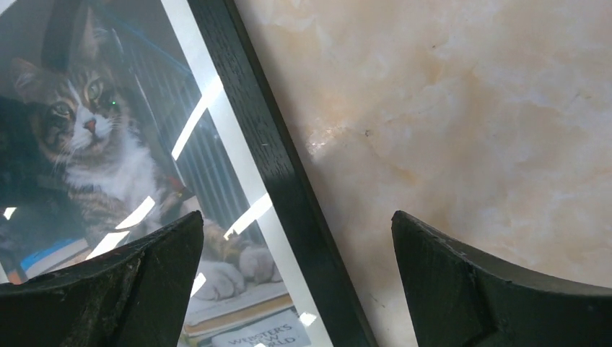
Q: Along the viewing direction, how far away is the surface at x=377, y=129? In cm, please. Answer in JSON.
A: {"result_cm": 17.2}
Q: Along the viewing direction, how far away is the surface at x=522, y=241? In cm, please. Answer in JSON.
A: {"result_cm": 16.1}
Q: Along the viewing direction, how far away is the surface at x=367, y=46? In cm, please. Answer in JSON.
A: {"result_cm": 16.7}
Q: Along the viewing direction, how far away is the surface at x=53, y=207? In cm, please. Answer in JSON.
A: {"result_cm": 24.9}
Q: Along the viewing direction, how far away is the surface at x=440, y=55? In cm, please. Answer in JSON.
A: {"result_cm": 15.9}
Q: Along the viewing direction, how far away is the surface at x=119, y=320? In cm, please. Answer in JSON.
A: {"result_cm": 7.9}
